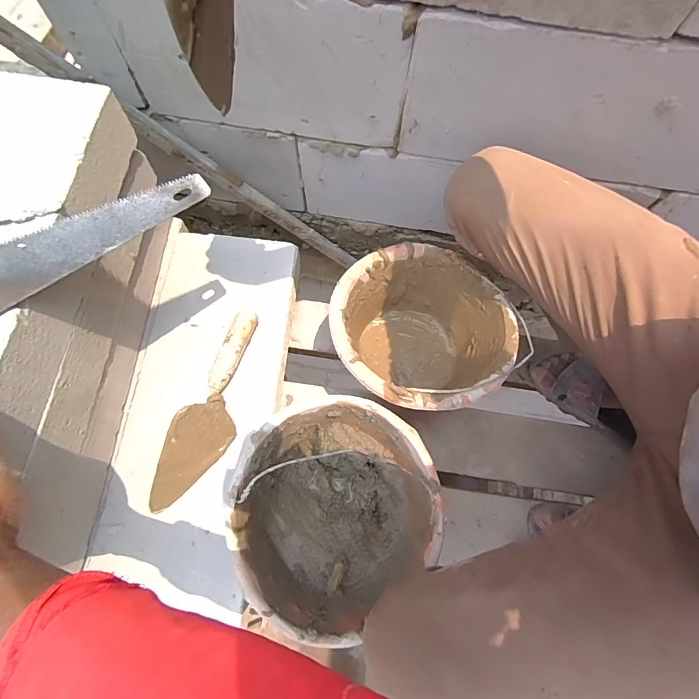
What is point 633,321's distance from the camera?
435 mm

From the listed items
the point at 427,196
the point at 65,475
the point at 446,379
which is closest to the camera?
the point at 65,475

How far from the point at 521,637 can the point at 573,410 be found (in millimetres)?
471

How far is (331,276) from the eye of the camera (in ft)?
3.551

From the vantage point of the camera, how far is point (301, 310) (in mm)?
699

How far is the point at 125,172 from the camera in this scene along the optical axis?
1.551ft

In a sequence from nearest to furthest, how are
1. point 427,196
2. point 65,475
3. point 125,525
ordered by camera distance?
1. point 65,475
2. point 125,525
3. point 427,196

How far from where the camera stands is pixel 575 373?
65.6 cm

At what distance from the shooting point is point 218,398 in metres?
0.513

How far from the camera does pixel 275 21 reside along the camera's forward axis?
46.5 centimetres

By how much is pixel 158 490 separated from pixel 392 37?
0.632 m

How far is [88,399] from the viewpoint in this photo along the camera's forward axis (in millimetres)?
455

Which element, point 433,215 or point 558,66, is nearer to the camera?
point 558,66

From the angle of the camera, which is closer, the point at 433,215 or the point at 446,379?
the point at 446,379

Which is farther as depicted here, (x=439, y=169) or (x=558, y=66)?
(x=439, y=169)

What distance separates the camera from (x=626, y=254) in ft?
1.408

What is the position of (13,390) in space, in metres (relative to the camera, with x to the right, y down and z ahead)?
(-0.303, 0.037, 0.346)

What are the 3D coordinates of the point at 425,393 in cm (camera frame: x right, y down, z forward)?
(9.5, 5.4, 48.0)

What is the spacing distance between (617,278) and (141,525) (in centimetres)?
65.6

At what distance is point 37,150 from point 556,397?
78.4cm

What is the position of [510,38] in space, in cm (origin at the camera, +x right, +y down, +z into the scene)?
(18.5, -35.8, 44.1)

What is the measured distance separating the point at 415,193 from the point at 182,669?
715 mm

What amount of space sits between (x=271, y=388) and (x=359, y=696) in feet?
1.467
